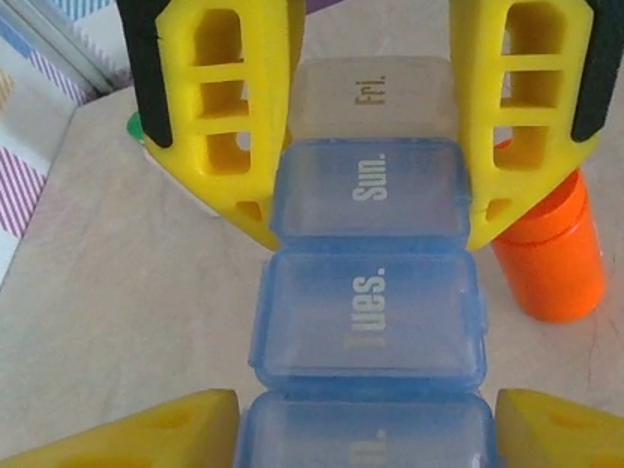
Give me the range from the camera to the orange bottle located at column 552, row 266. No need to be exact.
28 cm

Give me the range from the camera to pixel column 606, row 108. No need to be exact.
10 cm

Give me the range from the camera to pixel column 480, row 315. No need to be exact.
10 cm

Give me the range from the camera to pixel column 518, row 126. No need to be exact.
12 cm

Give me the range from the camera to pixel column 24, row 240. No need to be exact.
65 cm

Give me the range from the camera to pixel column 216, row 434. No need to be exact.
9 cm

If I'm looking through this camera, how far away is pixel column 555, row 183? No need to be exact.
11 cm

